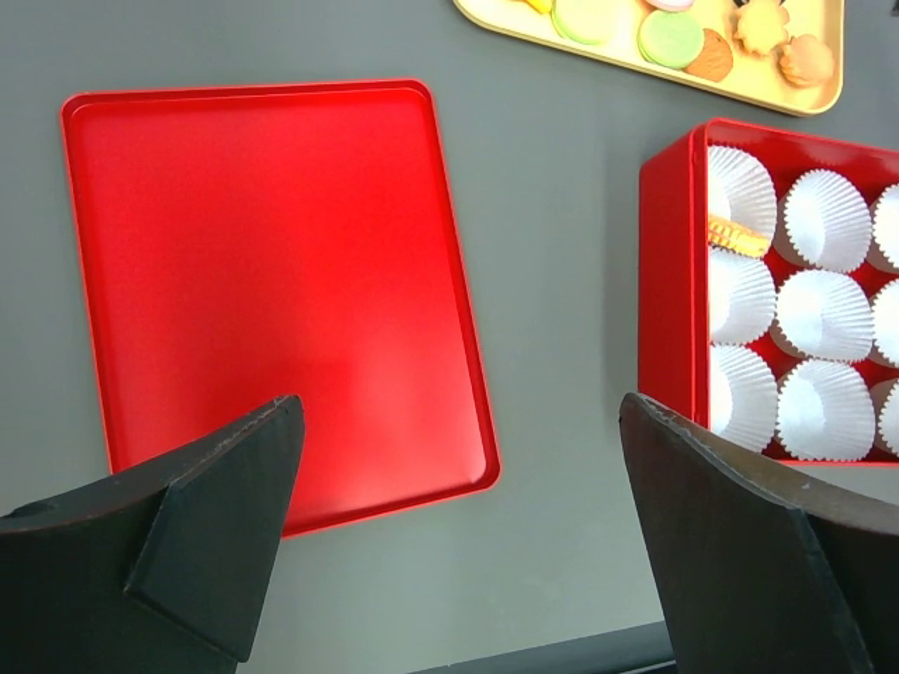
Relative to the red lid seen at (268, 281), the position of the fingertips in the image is lower.
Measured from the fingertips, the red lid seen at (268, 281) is 194 mm away.
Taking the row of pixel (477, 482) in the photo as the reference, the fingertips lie above it.
